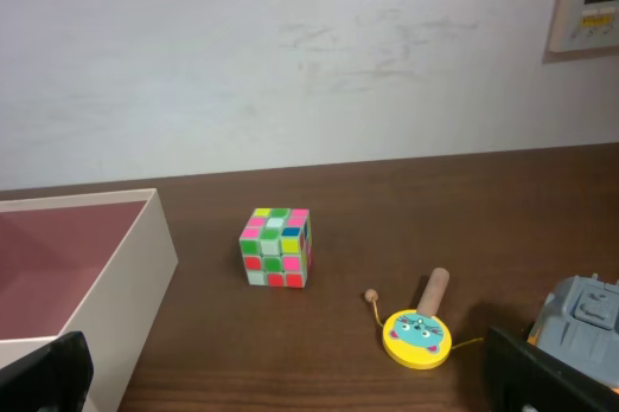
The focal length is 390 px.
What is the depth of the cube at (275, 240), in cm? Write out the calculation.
Real size ≈ 7.6 cm
Endpoints: (275, 208), (275, 285)
Apparent size = 285 − 208 = 77 px
Distance from the camera = focal length × real size ÷ apparent size = 390 × 7.6 ÷ 77 = 38.5 cm
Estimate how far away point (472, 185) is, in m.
0.514
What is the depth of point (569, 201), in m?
0.454
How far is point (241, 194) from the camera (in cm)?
56.1
